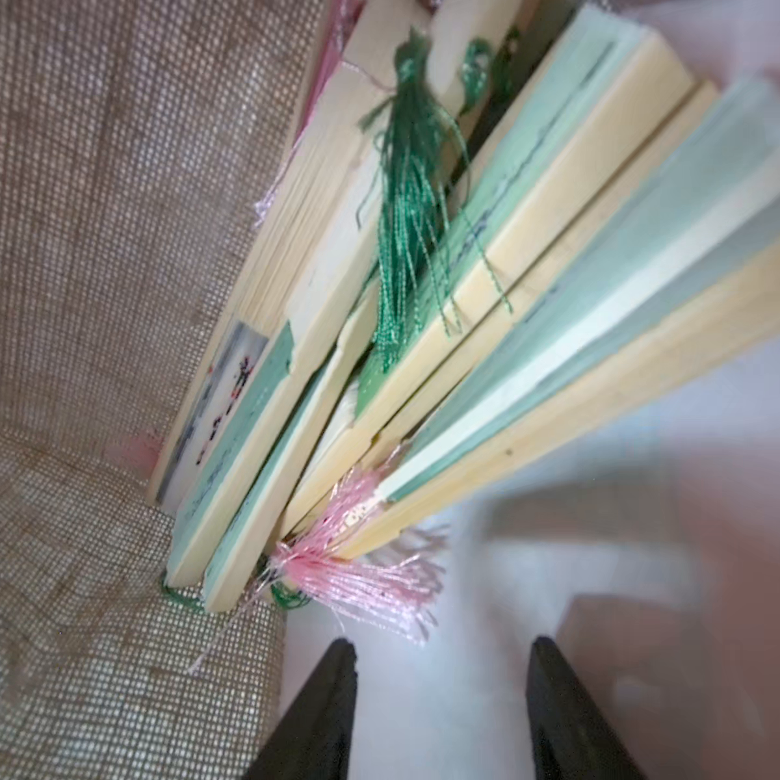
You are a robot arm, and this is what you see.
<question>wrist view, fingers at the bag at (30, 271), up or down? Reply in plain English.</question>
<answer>Seen from the hand camera, aiming at the bag at (30, 271) calls for a shift up.</answer>
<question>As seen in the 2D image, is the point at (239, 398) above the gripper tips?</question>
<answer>Yes.</answer>
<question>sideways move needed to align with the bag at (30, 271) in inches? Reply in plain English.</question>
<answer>The lateral shift required before the jaws line up with the bag at (30, 271) is 6.2 inches to the left.</answer>
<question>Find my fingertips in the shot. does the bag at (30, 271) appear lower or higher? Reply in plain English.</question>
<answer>The bag at (30, 271) is higher in the shot.</answer>
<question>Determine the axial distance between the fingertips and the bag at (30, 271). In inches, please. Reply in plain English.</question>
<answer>Along the tool axis, the bag at (30, 271) sits beyond the tool tip by 4.2 inches.</answer>
